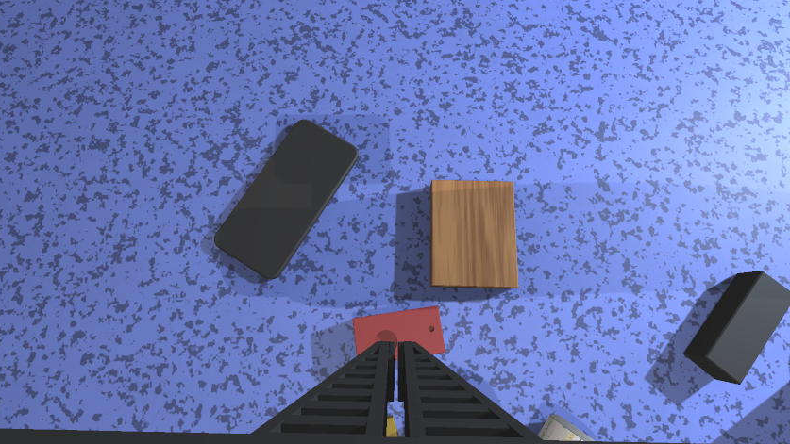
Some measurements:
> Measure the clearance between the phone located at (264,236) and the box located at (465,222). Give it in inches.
3
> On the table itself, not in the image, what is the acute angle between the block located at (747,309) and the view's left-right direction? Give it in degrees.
49
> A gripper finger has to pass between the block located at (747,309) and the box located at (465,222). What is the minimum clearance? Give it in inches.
6
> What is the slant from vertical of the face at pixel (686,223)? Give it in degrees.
90
